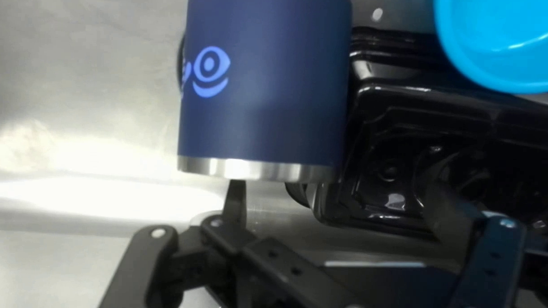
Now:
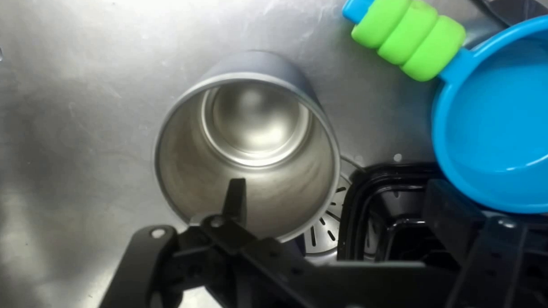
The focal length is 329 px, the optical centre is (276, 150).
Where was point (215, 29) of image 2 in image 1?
out of view
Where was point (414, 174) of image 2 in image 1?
[393, 39]
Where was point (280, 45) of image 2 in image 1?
out of view
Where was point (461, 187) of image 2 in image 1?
[450, 48]
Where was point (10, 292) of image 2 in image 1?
out of view
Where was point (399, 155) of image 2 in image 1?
[379, 11]
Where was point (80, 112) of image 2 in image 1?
out of view
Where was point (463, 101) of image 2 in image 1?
out of view
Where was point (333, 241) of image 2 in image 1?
hidden
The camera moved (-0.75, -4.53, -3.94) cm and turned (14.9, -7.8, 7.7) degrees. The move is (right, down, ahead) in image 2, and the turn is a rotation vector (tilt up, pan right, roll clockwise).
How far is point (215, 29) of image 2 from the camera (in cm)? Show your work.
Match in image 1: out of view, so can't triangulate
Depth ≈ 22.1 cm
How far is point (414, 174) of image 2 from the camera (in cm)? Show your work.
Match in image 1: (393, 39)
Lens distortion: small
With the camera's turn undone = (393, 39) rotated by (-14.9, 7.8, -7.7) degrees = (427, 108)
Shift in y = 108 − 174 = -66 px
Pixels from centre = 108 − 150 = -42 px
Depth = (focal length × move down − pixels from centre × move ahead) ÷ shift = (329 × (-4.53) − (-42) × (-3.94)) ÷ (-66) = (-1490.37 − 165.48) ÷ (-66) = -1655.85 ÷ (-66) = 25.1 cm
